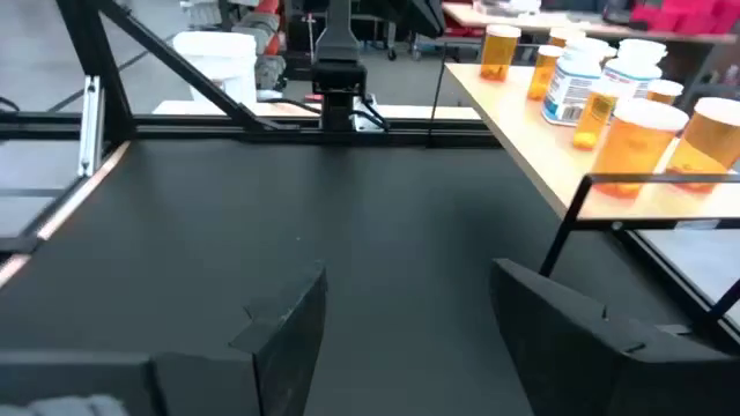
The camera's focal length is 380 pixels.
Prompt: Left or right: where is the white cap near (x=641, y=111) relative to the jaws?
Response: The white cap near (x=641, y=111)? right.

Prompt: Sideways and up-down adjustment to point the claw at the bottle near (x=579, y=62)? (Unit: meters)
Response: Go 0.200 m to the right and 0.063 m up.

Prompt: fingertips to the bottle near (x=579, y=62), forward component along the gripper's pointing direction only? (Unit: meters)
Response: About 0.310 m.

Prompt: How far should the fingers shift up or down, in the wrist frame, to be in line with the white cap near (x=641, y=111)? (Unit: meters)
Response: Shift 0.027 m up to line up.

